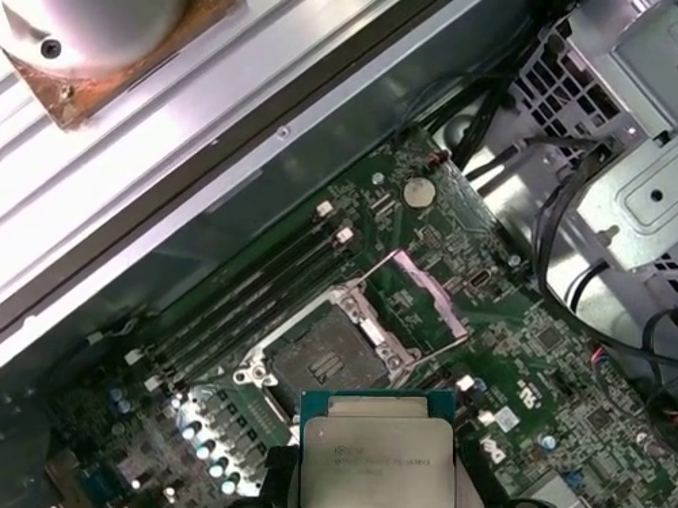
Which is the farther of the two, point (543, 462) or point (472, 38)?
point (543, 462)

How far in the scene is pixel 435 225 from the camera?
34.3 cm

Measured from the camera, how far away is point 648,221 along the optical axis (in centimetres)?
25.8

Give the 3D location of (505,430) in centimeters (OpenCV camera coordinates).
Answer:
(10.3, 11.0, 33.2)

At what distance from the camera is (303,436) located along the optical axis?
0.505 ft

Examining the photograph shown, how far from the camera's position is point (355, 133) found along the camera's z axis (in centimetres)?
28.6

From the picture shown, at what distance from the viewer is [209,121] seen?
0.370 meters

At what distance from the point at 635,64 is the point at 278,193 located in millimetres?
193

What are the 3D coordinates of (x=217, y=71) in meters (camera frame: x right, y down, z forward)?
(-0.084, -0.127, 0.373)

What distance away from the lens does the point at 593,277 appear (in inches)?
13.39

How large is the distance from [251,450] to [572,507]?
198 millimetres

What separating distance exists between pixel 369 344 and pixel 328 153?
4.78 inches

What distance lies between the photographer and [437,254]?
0.342m

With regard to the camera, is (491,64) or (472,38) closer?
(472,38)

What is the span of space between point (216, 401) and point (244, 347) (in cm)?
3.7

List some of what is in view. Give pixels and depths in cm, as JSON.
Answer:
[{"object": "cpu cover", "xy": [434, 294], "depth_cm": 33.6}]

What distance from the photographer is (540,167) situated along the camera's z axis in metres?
0.358

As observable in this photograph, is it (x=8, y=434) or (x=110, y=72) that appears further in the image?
(x=110, y=72)
